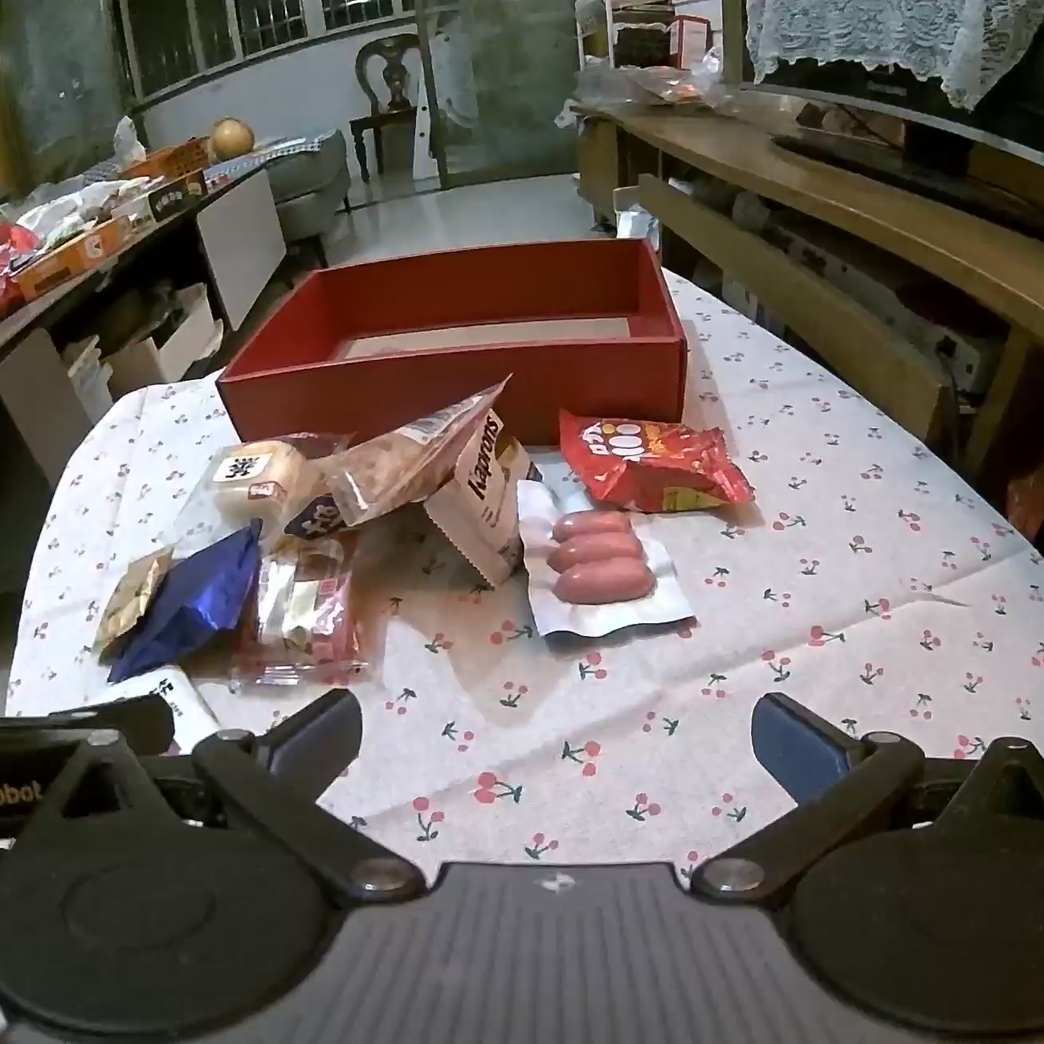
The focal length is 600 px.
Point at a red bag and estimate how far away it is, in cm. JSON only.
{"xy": [652, 462], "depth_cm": 29.6}
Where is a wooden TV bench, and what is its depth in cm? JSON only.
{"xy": [953, 242], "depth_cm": 30.3}
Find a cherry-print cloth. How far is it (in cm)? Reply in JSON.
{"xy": [833, 563], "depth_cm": 27.8}
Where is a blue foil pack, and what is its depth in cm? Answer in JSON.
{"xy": [190, 599], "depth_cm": 24.2}
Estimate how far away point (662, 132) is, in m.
0.679
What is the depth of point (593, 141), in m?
1.252
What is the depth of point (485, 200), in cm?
200.8
